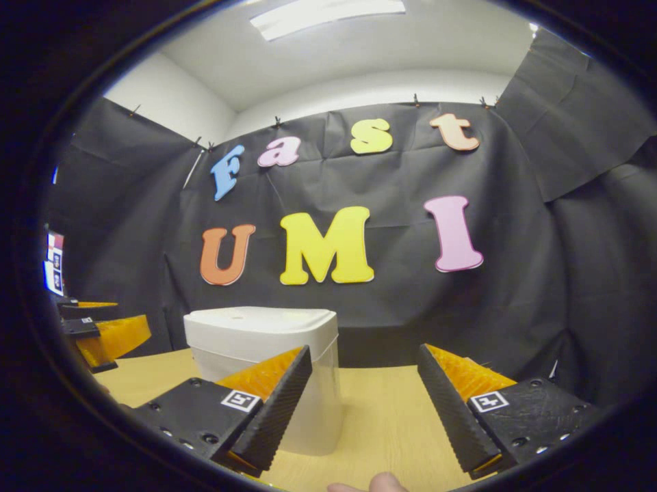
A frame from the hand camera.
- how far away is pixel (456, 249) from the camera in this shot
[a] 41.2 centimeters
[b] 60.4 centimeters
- b
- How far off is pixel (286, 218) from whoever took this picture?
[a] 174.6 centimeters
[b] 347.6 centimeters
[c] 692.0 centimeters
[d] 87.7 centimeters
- d
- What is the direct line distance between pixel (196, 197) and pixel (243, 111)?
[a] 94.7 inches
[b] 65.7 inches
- b
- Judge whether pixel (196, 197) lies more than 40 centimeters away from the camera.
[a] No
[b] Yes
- b
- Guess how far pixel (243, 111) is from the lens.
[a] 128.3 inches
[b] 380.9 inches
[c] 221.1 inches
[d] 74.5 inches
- d
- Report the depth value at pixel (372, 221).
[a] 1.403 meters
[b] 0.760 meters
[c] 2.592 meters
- b
